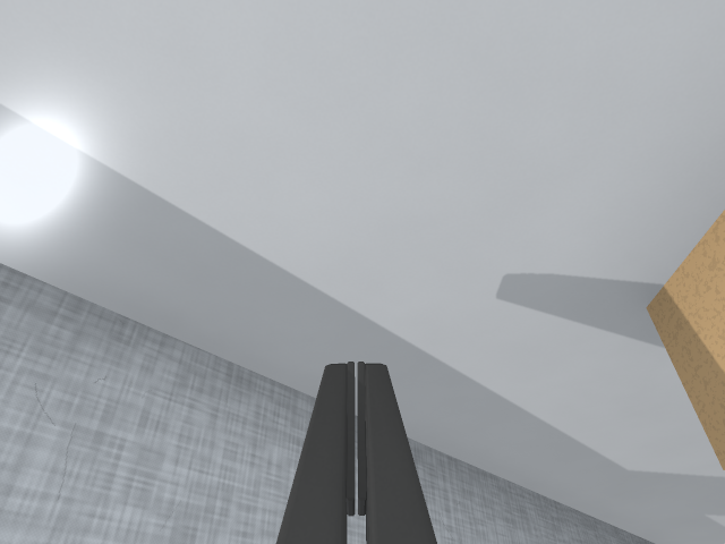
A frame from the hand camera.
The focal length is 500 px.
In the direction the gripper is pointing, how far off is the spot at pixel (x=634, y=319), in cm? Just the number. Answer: 4.0
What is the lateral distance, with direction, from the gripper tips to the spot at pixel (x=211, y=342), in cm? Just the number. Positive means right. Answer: -5.8
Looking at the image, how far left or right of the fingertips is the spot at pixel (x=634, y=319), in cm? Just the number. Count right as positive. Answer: +10.4
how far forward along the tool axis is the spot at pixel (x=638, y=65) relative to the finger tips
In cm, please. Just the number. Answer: 4.3
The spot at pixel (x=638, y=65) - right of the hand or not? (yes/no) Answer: yes
